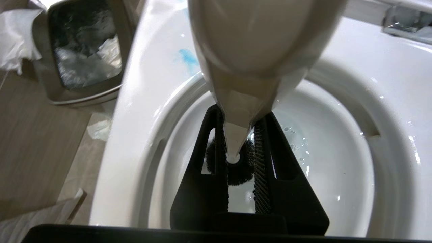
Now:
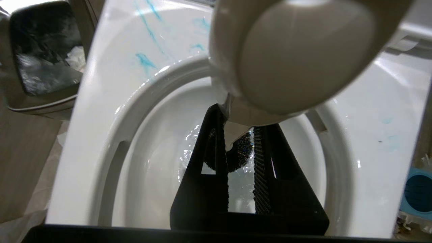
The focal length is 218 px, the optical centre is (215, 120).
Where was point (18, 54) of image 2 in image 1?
[56, 48]
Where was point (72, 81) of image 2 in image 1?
[105, 75]
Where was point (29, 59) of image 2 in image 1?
[65, 52]
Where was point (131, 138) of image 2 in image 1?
[168, 136]
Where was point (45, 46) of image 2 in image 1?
[79, 39]
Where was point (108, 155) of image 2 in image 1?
[149, 155]
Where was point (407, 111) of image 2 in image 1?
out of view
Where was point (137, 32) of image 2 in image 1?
[180, 27]
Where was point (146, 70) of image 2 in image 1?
[190, 67]
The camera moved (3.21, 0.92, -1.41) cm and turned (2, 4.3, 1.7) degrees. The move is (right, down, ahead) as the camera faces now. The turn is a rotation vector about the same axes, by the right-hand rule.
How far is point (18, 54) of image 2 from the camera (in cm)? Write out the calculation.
Same point in image 1: (56, 48)
Lens distortion: small
Without the rotation = (56, 48) rotated by (-2, -4.3, -1.7) degrees = (29, 57)
Shift in x = 29 - 18 = 11 px
Pixels from centre = 29 - 215 = -186 px
Depth = (focal length * move right - pixels from centre * move ahead) / shift = (218 * 3.21 - (-186) * (-1.41)) / 11 = (699.78 - 262.26) / 11 = 437.52 / 11 = 39.8 cm
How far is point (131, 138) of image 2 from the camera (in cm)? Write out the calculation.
Same point in image 1: (168, 136)
Lens distortion: small
Without the rotation = (168, 136) rotated by (-2, -4.3, -1.7) degrees = (151, 146)
Shift in x = 151 - 131 = 20 px
Pixels from centre = 151 - 215 = -64 px
Depth = (focal length * move right - pixels from centre * move ahead) / shift = (218 * 3.21 - (-64) * (-1.41)) / 20 = (699.78 - 90.24) / 20 = 609.54 / 20 = 30.5 cm
